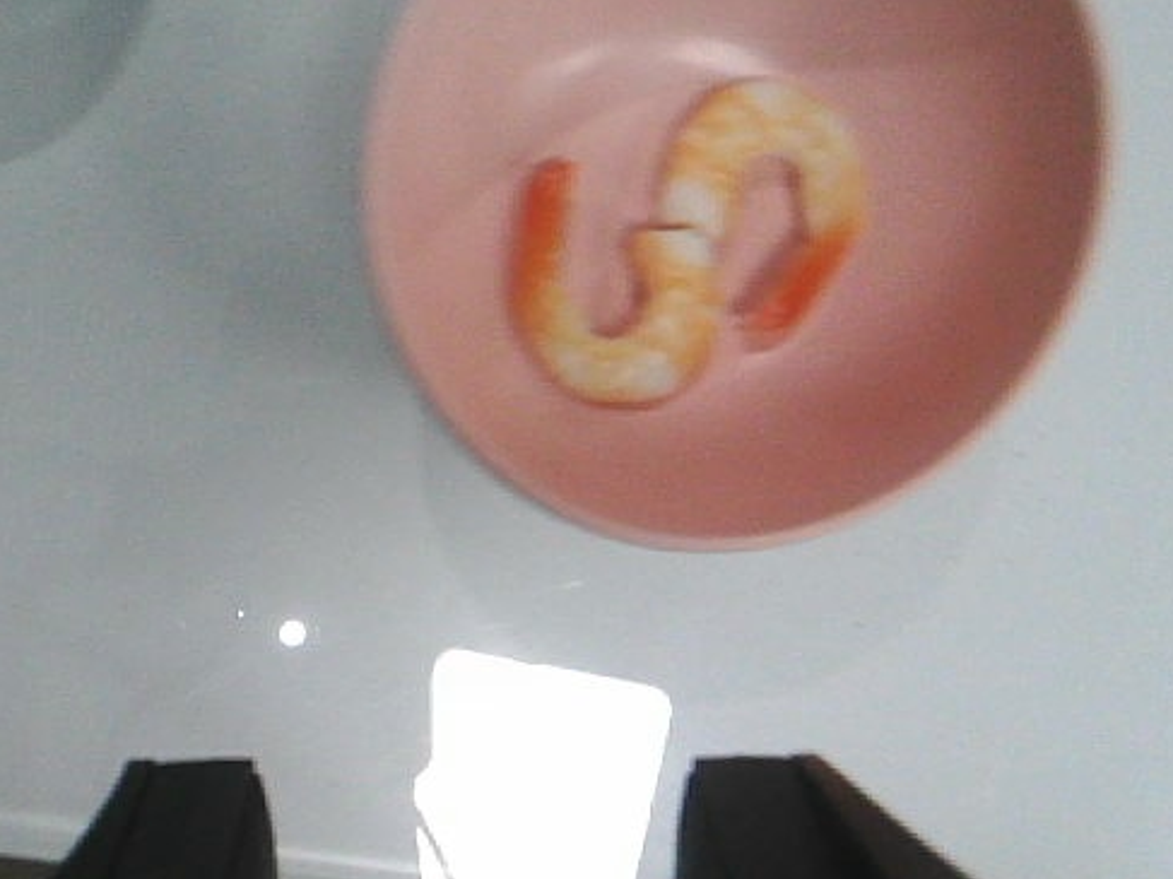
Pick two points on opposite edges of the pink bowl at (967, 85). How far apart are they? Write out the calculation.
Actual span ≈ 12.8 cm
Edge pixels: (374, 263), (1080, 263)
Span in pixels = 1080 - 374 = 706 px
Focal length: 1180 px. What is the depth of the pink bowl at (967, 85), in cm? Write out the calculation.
Depth = focal length * actual span / span in pixels = 1180 * 12.8 / 706 = 21.4 cm
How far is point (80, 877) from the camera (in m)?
0.09
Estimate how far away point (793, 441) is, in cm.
23.7
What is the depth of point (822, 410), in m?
0.24
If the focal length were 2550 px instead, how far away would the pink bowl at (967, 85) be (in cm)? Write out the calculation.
Depth = focal length * actual span / span in pixels = 2550 * 12.8 / 706 = 46.2 cm
